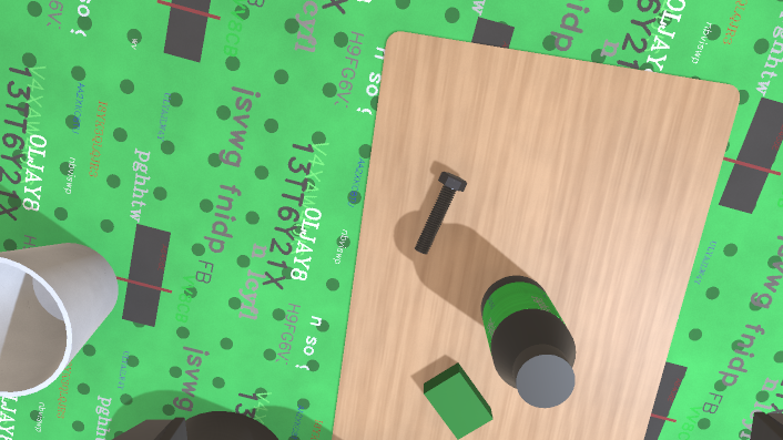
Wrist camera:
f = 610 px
camera to the cup at (20, 317) distance pls
Options: 196 millimeters | 404 millimeters
=> 404 millimeters
The bottle is on the left or the right of the end effector?
Options: left | right
=> right
Does the extended centerline of the gripper come within 30 millimeters of the bolt?
Options: No | Yes
=> Yes
